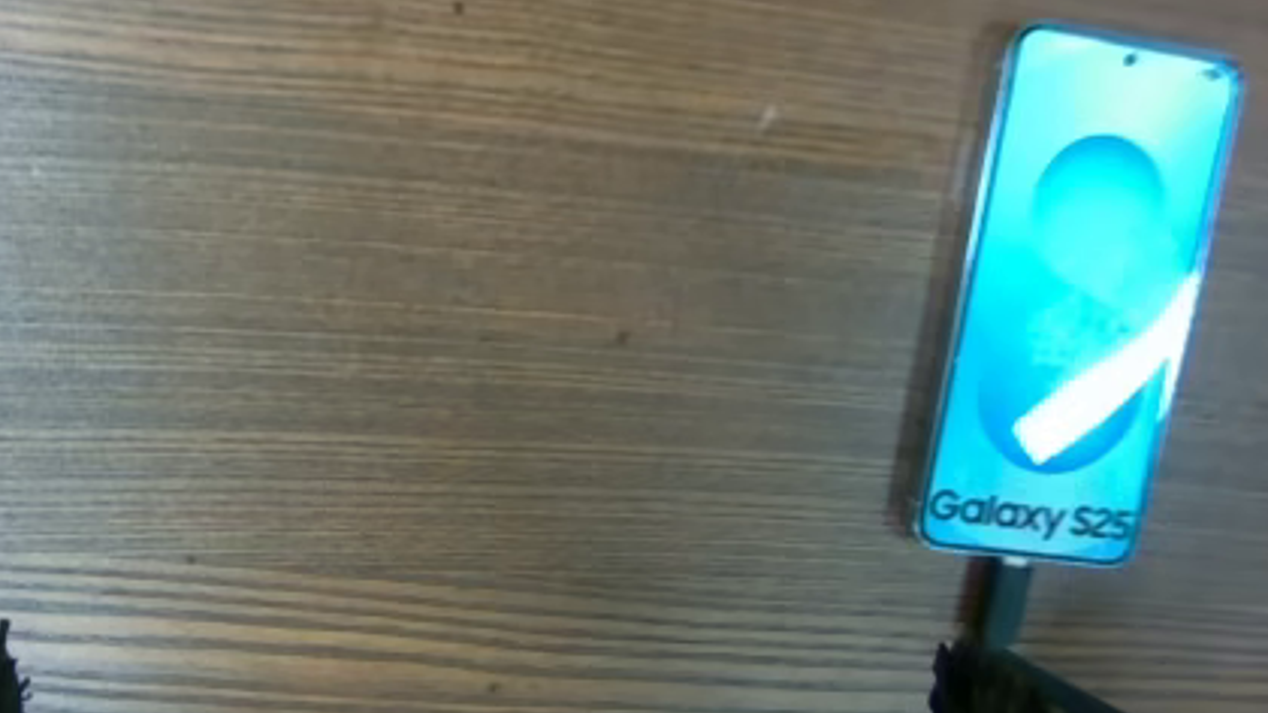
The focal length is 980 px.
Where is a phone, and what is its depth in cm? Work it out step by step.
Location: (1115, 119)
Opposite edges: (1020, 555), (1131, 41)
Apparent size = √((1131 − 1020)² + (555 − 41)²) = 526 px
Real size ≈ 14.5 cm
Distance from the camera = focal length × real size ÷ apparent size = 980 × 14.5 ÷ 526 = 27.0 cm
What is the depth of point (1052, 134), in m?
0.264
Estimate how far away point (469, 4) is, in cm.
24.5
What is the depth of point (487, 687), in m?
0.268
